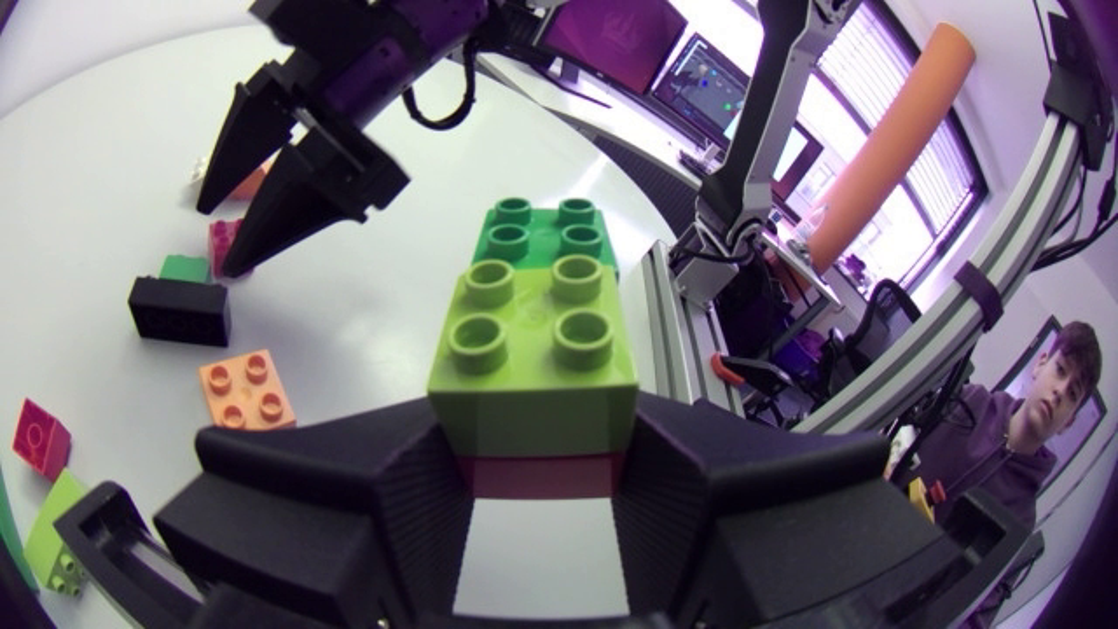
Measuring sideways from the small orange brick at (247, 399), which edge of the frame, right or left, could a ruler reach only in the longest distance?

right

To swap the small orange brick at (247, 399) and the lime brick at (533, 376), which way should someone at the camera slide the lime brick at (533, 376), left or right?

left

